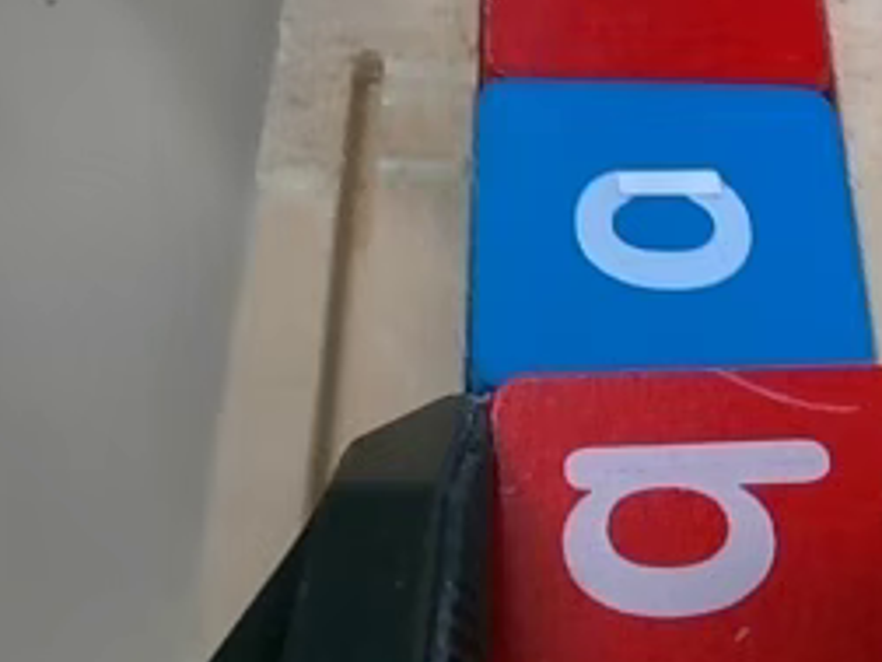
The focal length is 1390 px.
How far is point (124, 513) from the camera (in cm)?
10.5
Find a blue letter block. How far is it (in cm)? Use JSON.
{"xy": [656, 222], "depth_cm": 11.2}
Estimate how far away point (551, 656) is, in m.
0.084
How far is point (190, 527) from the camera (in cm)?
10.5
